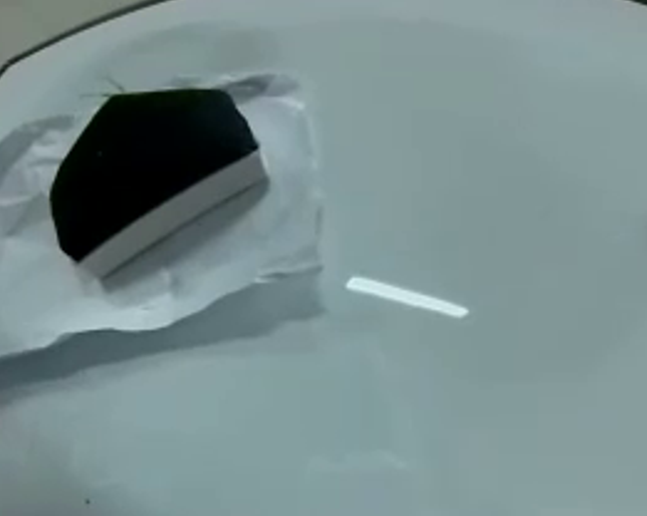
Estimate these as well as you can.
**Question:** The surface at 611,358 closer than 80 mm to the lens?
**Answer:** no

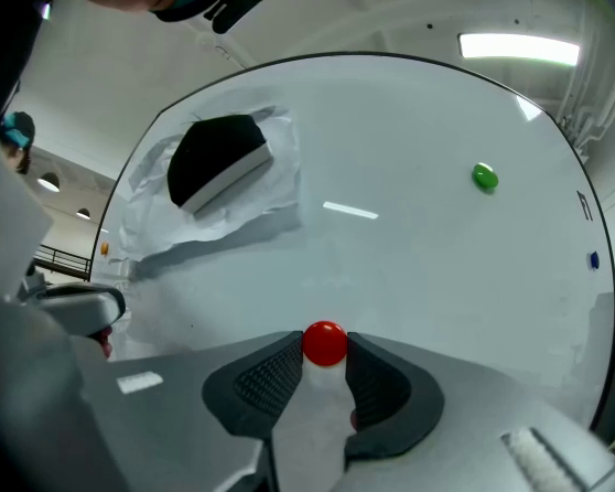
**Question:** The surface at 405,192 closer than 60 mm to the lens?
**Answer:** no

